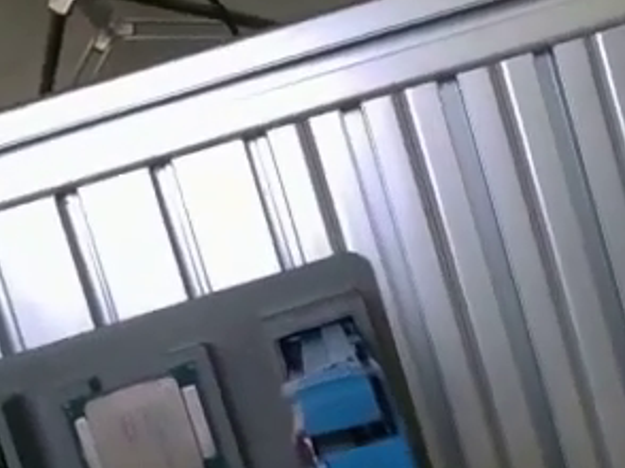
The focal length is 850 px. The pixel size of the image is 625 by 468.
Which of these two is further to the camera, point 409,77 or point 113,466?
point 409,77

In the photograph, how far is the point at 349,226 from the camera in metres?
0.34

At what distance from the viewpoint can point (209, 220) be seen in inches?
13.46

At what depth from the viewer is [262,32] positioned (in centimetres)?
34.5

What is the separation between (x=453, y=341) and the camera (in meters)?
0.34

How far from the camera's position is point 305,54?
0.34 metres

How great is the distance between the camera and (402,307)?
1.129 ft

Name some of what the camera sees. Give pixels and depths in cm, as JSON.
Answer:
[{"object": "disk", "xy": [356, 413], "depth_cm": 19.5}]

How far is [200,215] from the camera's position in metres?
0.34

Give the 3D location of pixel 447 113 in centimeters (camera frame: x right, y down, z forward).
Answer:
(5.5, -4.9, 35.0)

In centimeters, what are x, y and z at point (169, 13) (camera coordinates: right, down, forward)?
(-18.7, -28.5, 111.0)

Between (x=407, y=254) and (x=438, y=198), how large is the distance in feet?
0.09

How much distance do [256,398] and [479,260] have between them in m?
0.11

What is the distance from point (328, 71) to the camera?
34.6 cm

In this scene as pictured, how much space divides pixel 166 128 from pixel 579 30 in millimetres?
174

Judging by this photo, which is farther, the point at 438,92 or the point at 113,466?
the point at 438,92

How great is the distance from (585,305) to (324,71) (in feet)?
0.47
